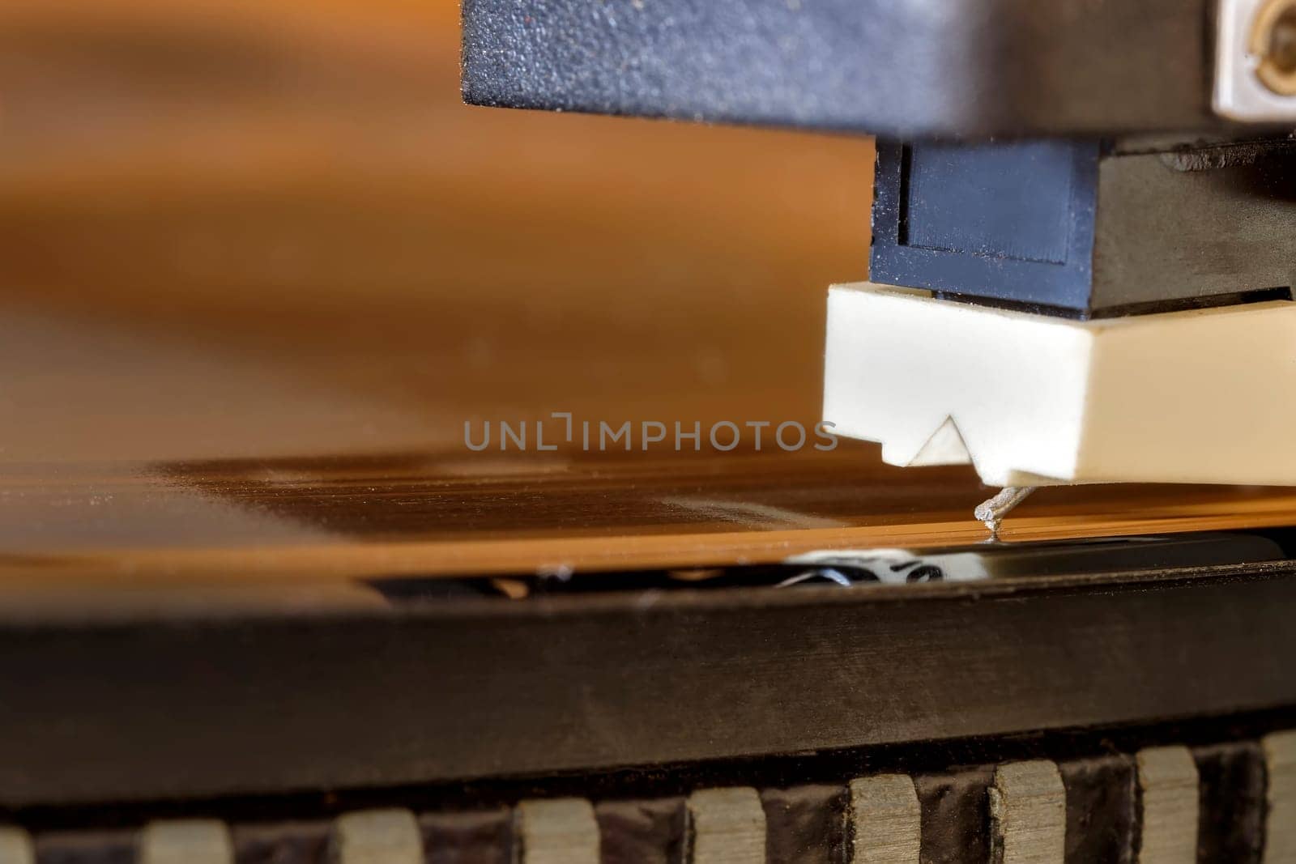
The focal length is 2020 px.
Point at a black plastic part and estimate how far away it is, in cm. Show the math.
Location: (989, 219)
Endpoints: (875, 214), (1093, 224)
Span in pixels = sqrt((1093 - 875)^2 + (224 - 214)^2) = 218 px
Real span ≈ 1.3 cm
Depth = focal length * real span / span in pixels = 2020 * 1.3 / 218 = 12.0 cm
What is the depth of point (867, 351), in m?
0.129
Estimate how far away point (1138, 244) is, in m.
0.117
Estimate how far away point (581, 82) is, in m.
0.123
